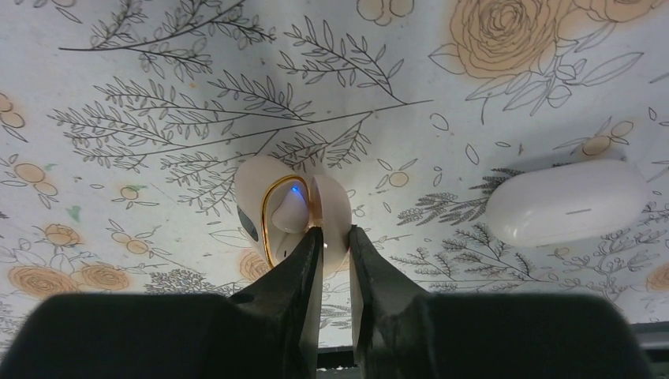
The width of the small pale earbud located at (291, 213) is 13mm.
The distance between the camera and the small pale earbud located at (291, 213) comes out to 135mm.
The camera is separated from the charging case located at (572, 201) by 145mm.
